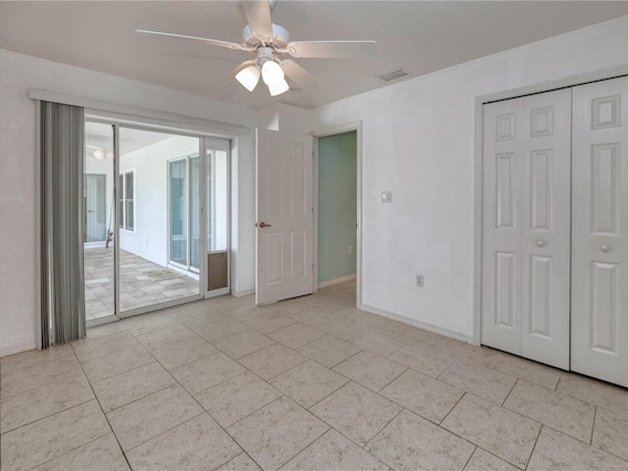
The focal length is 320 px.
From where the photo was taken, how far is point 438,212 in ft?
9.95

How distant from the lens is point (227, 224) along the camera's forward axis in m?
4.51

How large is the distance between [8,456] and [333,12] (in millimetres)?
3053

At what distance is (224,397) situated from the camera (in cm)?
212

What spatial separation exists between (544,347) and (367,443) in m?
1.71

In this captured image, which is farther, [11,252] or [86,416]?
[11,252]

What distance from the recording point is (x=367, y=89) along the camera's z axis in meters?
3.49

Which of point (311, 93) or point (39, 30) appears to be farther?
point (311, 93)

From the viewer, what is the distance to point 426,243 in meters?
3.15

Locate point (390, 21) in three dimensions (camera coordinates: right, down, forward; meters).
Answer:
(0.53, -1.47, 2.18)

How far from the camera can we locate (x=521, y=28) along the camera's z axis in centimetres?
220

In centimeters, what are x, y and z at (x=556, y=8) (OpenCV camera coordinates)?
(154, -144, 196)

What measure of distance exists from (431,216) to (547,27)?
5.39 ft

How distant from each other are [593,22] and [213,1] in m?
2.52

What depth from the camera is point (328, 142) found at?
15.7 ft

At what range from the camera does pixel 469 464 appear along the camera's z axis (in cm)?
150

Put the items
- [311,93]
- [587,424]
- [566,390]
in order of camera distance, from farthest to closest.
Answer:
1. [311,93]
2. [566,390]
3. [587,424]

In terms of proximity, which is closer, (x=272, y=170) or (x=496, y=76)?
(x=496, y=76)

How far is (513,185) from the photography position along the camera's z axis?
255 cm

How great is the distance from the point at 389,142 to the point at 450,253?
4.41 ft

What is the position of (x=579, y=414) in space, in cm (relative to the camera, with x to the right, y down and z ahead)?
(159, 107, 185)

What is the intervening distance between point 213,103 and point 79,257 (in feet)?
7.39

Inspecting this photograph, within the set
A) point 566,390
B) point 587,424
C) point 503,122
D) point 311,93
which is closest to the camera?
point 587,424
